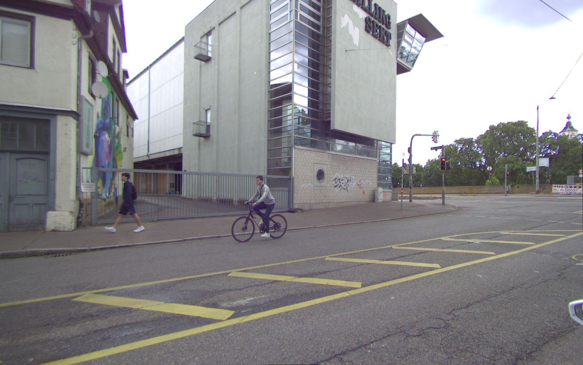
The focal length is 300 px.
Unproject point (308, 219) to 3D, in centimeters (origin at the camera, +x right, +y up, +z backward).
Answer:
(64, -144, -1301)

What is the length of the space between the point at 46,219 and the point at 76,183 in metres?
1.42

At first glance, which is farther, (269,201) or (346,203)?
(346,203)

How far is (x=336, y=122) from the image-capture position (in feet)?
61.6

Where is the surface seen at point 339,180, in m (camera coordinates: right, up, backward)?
(3.21, 0.25, -20.87)

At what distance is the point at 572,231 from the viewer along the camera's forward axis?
8.97 meters

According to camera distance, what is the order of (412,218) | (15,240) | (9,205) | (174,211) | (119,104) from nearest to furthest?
(15,240) → (9,205) → (412,218) → (174,211) → (119,104)

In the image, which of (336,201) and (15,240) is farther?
(336,201)

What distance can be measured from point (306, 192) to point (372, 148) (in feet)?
27.6

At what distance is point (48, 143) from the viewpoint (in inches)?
365

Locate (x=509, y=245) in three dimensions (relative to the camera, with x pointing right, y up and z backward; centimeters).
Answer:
(515, -140, -716)

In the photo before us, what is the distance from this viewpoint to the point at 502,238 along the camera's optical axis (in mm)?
8036

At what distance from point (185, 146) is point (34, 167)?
59.0 feet

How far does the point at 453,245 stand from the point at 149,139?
3851 cm

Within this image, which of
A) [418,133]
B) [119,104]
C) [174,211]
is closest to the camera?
[174,211]

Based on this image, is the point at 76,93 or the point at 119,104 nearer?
the point at 76,93

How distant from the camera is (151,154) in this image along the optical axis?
37.4 meters

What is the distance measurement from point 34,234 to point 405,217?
13.4 m

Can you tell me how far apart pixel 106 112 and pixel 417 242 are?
1527 centimetres

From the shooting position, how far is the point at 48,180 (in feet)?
30.5

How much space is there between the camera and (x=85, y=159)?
11.4 meters

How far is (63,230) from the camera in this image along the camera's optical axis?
895 centimetres

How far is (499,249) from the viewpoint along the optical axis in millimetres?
6819
